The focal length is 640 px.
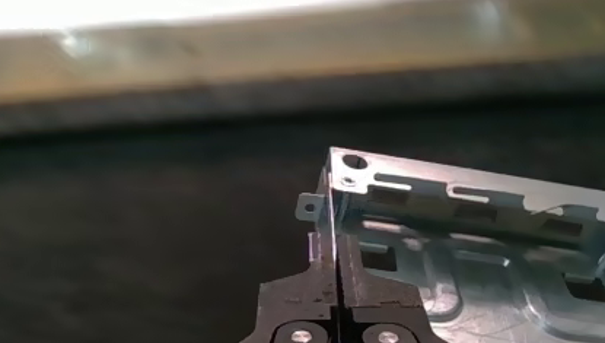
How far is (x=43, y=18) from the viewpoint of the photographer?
37.9 centimetres

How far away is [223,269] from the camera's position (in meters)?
0.258

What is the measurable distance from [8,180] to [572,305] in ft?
0.778

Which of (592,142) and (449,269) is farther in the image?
(592,142)

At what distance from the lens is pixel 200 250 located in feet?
0.863

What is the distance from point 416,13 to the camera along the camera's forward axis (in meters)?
0.332

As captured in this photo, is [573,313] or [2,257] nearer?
[573,313]

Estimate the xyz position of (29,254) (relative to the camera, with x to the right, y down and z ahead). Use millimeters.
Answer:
(-116, 35, 265)

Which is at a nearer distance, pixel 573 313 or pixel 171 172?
pixel 573 313

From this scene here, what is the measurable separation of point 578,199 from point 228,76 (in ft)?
0.579

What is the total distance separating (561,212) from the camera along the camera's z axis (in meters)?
0.190

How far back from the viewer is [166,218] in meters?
0.272

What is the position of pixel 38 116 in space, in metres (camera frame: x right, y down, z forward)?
(-0.123, -0.025, 0.297)

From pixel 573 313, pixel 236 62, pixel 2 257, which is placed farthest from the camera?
pixel 236 62

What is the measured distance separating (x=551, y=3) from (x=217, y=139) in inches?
7.18

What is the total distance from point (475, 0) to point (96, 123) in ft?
0.649

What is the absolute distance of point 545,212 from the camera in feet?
0.621

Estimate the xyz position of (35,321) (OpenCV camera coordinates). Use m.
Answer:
(-0.107, 0.060, 0.248)

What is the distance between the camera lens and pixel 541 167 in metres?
0.282

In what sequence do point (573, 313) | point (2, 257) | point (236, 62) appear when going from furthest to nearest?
1. point (236, 62)
2. point (2, 257)
3. point (573, 313)

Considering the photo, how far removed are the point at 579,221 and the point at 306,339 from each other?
114 mm

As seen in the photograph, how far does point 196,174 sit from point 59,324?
0.281 feet

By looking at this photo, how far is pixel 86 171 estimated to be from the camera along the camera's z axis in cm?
28.6
